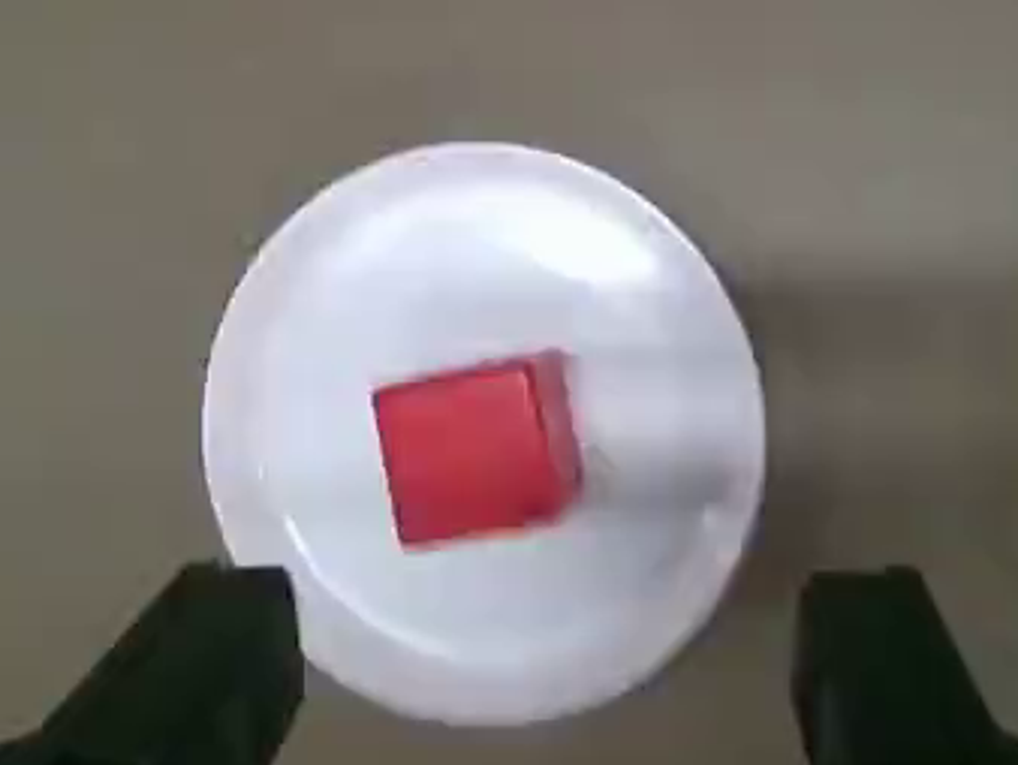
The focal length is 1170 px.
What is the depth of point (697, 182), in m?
0.383
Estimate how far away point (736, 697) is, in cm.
38.0
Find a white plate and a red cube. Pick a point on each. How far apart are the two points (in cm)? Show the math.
White plate: at (444, 257), depth ≈ 38.8 cm
Red cube: at (477, 441), depth ≈ 33.7 cm
Difference in the image plane ≈ 5.5 cm
Depth difference = 38.8 - 33.7 = 5.1 cm
Distance = √(difference in the image plane² + depth difference²) = √(5.5² + 5.1²) = 7.5 cm
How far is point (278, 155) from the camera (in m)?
0.399
